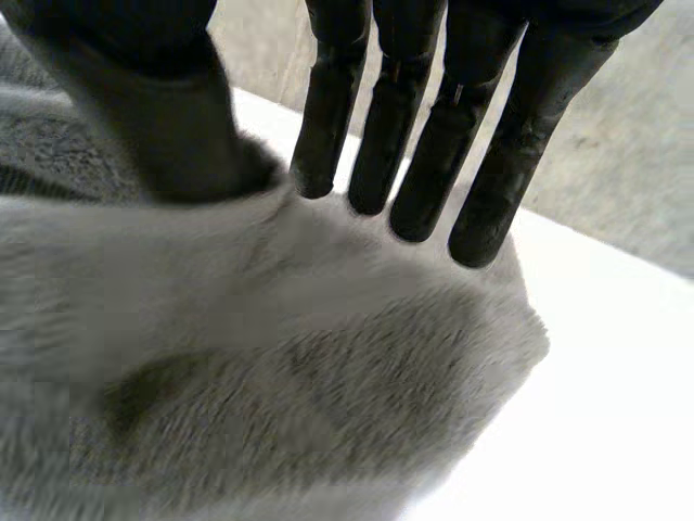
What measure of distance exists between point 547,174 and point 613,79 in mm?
130

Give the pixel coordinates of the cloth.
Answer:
[272, 380]

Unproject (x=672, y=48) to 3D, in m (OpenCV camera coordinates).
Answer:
(0.379, -0.240, 0.487)

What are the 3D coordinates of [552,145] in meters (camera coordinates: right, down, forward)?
(0.274, -0.145, 0.556)

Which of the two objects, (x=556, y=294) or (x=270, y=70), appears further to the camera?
(x=270, y=70)

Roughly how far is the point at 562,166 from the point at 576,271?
0.546 feet

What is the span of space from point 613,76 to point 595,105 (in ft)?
0.118

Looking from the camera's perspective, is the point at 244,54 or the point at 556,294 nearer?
the point at 556,294

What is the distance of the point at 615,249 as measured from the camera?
57.5 centimetres

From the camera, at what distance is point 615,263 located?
0.529m

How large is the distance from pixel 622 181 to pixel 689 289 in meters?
0.158

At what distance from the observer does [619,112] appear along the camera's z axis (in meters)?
0.523

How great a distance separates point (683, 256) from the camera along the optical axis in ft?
1.833

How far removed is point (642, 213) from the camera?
21.84 inches

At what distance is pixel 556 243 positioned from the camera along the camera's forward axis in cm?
52.1

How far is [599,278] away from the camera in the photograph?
474 millimetres

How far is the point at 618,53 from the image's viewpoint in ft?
1.646
